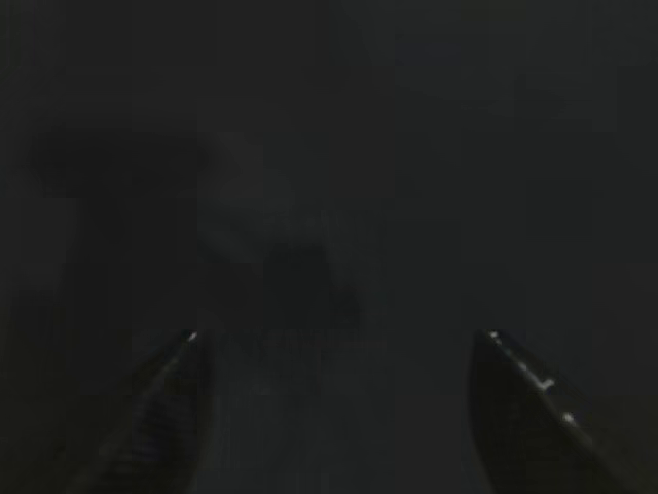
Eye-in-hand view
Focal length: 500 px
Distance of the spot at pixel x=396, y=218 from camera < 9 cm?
nope
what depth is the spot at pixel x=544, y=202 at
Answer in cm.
I'd estimate 23.8 cm.
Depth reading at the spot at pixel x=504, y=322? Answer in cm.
Somewhere near 22.7 cm.
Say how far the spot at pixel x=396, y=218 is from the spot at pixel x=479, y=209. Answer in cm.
roughly 4.0 cm
